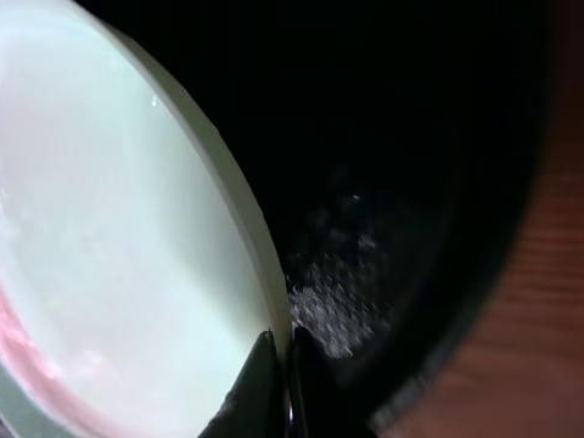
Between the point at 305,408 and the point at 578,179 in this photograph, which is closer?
the point at 305,408

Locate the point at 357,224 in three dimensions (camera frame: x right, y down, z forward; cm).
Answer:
(2.6, 0.2, 15.9)

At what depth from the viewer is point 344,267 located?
0.16 m

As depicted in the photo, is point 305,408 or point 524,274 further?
point 524,274

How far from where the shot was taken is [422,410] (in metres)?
0.17

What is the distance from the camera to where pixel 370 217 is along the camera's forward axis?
0.518 ft

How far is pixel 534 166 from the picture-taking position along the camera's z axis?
5.97 inches

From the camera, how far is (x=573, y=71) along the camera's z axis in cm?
14.5

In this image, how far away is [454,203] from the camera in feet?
0.51

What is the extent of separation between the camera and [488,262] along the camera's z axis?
159 millimetres

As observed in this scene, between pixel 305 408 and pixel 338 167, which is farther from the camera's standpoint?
pixel 338 167

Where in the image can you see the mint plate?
(107, 208)

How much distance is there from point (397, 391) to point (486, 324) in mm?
46

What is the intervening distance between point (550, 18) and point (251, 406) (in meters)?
0.16

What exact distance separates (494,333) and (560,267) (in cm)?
3.7

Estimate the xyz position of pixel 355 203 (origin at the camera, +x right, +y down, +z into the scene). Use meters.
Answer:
(0.025, -0.006, 0.158)

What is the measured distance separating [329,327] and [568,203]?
0.10 m

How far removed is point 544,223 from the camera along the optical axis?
0.510 ft
